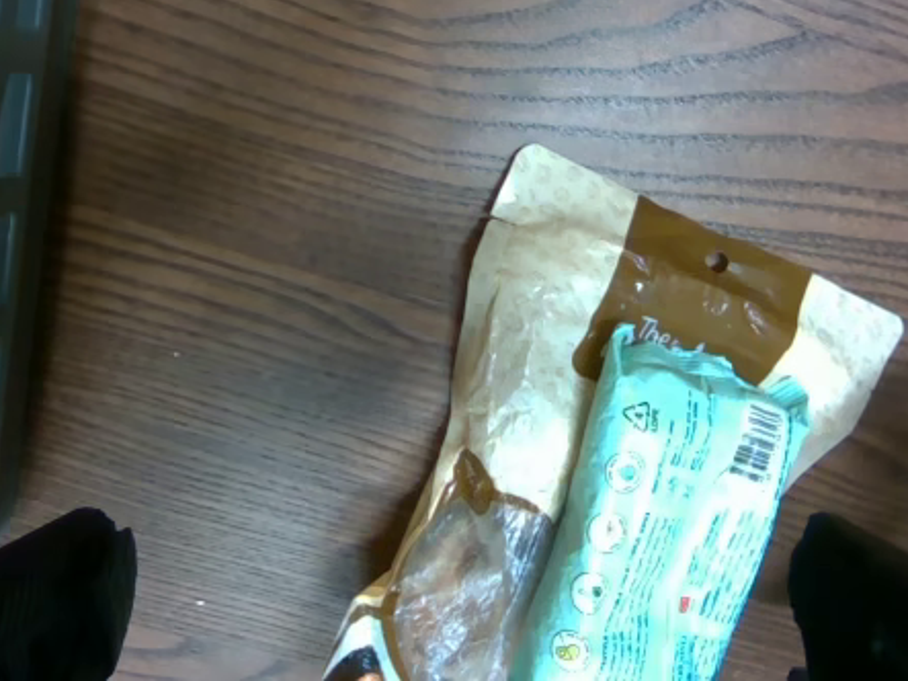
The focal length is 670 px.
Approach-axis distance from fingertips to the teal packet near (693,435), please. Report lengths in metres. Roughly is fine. 0.09 meters
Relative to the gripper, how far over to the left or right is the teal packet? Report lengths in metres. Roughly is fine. 0.08 meters to the right
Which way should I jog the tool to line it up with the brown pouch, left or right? right
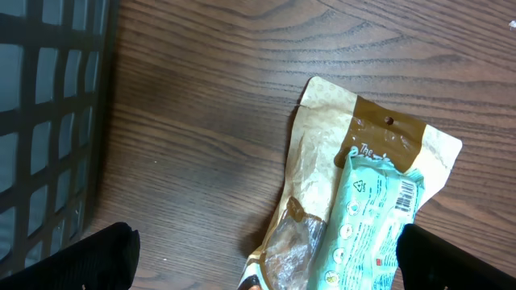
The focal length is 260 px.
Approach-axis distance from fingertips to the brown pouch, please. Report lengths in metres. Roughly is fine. 0.13 meters
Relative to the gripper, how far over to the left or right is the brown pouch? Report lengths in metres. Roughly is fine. 0.07 meters to the right
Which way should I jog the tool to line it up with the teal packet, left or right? right
